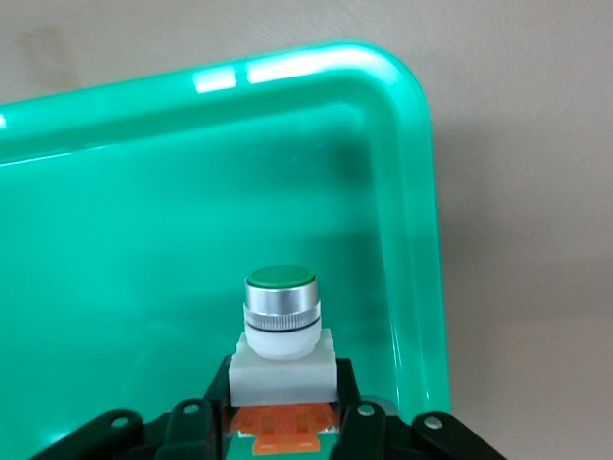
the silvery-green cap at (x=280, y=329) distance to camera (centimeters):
14
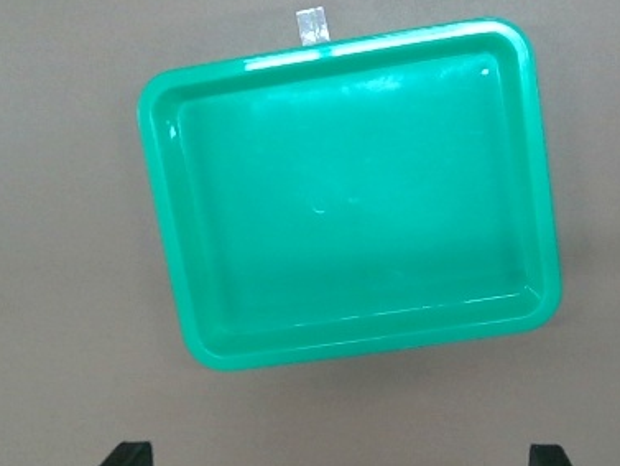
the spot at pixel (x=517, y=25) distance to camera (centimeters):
51
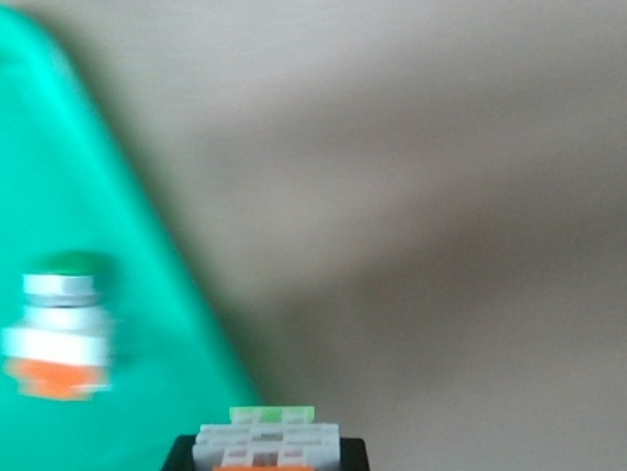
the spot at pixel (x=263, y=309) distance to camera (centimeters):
27
